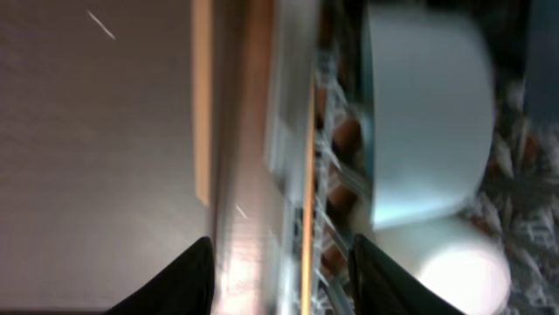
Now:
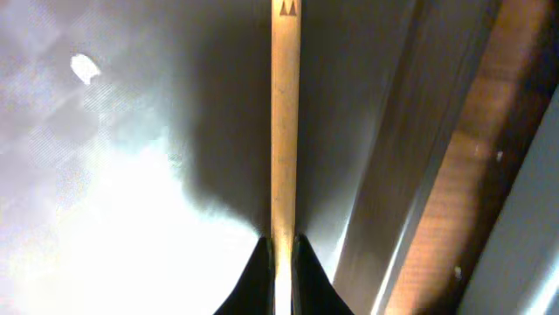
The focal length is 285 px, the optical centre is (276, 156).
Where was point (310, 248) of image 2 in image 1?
on the gripper
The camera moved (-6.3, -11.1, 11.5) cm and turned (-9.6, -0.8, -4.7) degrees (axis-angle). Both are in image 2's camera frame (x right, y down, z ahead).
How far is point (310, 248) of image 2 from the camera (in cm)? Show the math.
Same point in image 1: it moves with the camera, so can't triangulate
Estimated depth ≈ 8.4 cm
